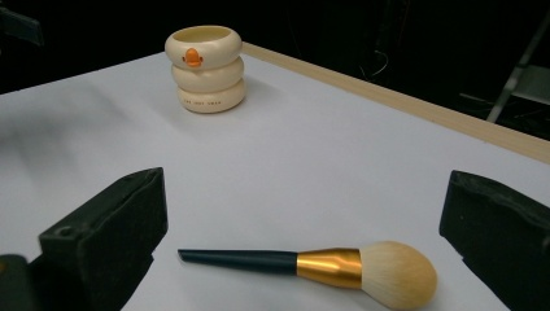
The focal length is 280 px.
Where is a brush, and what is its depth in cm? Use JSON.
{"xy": [387, 268], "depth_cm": 18.9}
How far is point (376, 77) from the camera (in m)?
1.570
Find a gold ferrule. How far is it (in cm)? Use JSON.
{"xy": [328, 266], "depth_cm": 20.3}
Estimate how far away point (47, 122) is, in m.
0.410
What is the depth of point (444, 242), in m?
0.232
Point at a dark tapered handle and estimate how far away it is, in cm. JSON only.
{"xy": [271, 262], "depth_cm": 21.1}
